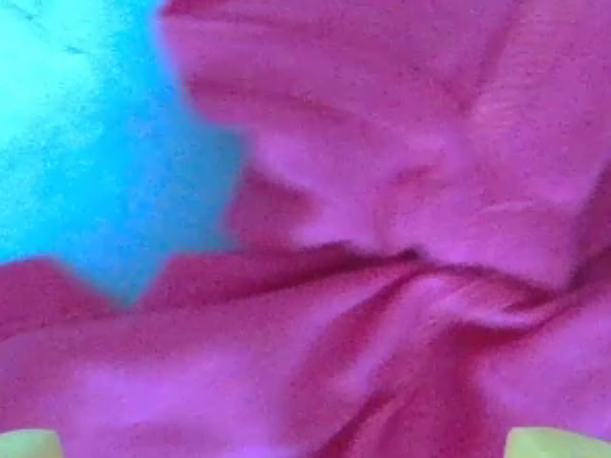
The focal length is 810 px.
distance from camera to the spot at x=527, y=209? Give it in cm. about 16.5 cm
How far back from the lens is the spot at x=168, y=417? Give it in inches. about 6.4 in
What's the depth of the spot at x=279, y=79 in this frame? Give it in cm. about 16.0 cm
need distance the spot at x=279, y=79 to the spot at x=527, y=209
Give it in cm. about 5.6 cm
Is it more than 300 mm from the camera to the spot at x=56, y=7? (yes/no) no
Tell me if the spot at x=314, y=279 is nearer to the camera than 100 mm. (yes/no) no
